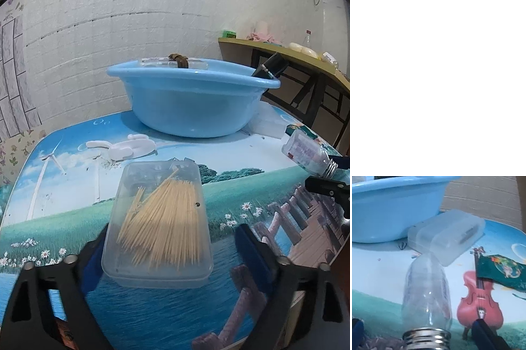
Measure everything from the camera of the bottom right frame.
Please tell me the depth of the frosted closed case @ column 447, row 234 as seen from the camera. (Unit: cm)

approx. 17.5 cm

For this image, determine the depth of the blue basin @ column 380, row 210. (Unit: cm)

approx. 14.9 cm

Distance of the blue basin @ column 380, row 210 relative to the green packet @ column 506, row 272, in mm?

approx. 157 mm

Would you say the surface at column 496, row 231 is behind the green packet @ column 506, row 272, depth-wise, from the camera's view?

yes

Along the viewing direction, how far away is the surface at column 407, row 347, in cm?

approx. 7.9 cm

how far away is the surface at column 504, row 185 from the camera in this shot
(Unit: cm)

approx. 62.2 cm

